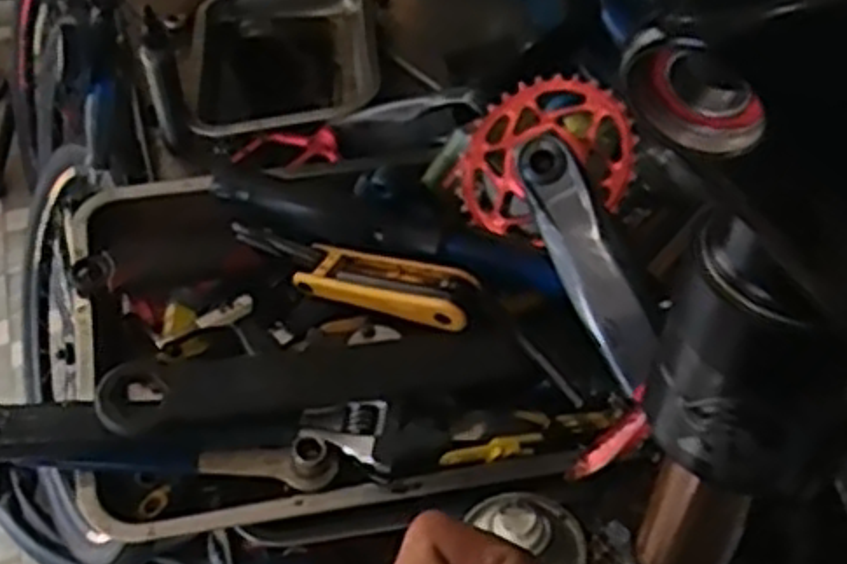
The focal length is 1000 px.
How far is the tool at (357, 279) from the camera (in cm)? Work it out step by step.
Edges: (233, 229), (479, 292)
Real span across the line of sight ~ 17.4 cm
Apparent span = sqrt((479 - 233)**2 + (292 - 229)**2) = 254 px
Distance = focal length * real span / apparent span = 1000 * 17.4 / 254 = 68.5 cm
